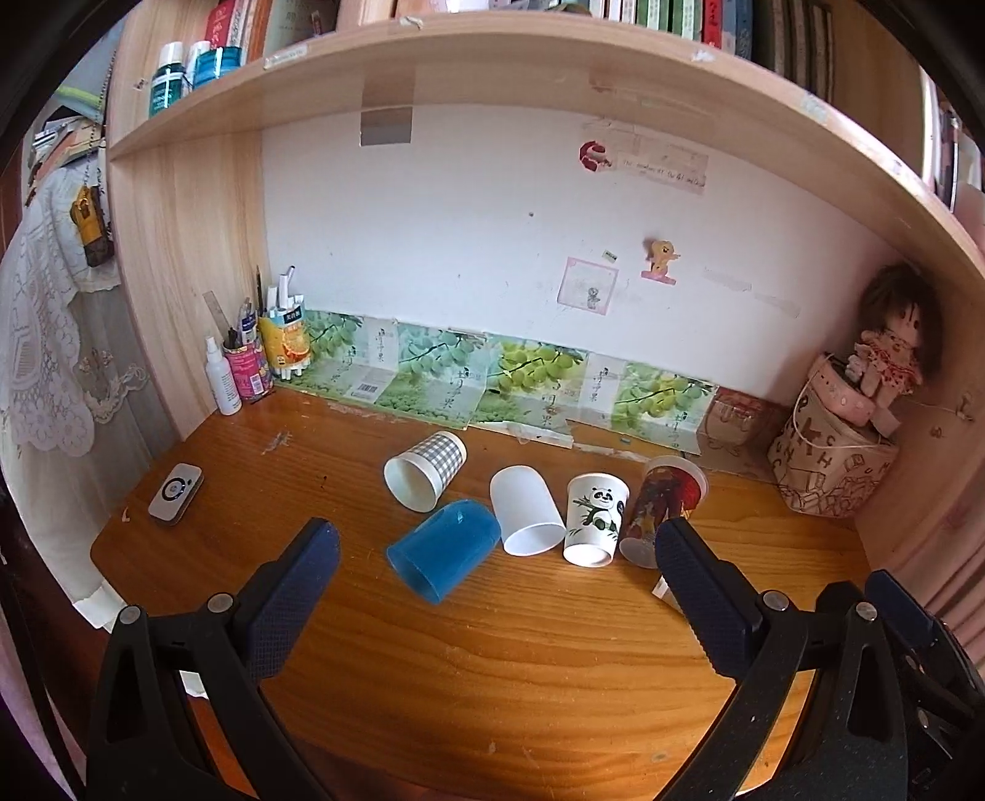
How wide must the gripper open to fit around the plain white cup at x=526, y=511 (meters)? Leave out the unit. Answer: 0.063
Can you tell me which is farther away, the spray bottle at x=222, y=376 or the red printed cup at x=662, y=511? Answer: spray bottle
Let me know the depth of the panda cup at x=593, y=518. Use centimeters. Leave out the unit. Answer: 36.7
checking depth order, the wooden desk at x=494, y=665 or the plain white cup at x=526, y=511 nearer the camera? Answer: wooden desk
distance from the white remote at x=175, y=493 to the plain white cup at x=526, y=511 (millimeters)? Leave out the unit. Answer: 452
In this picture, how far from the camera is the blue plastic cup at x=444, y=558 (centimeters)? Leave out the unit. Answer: 32.1
